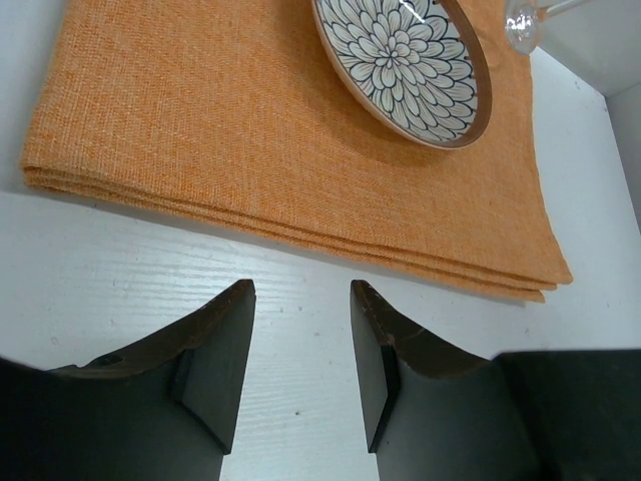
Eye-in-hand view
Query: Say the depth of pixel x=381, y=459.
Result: 8.9 cm
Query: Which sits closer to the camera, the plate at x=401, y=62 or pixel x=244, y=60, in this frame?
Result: Pixel x=244, y=60
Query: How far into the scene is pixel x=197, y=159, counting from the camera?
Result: 21.7 cm
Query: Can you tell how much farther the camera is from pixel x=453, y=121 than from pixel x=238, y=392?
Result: 23.3 cm
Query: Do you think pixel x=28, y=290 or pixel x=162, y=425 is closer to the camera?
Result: Pixel x=162, y=425
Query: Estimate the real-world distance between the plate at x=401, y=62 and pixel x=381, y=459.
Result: 34.4 cm
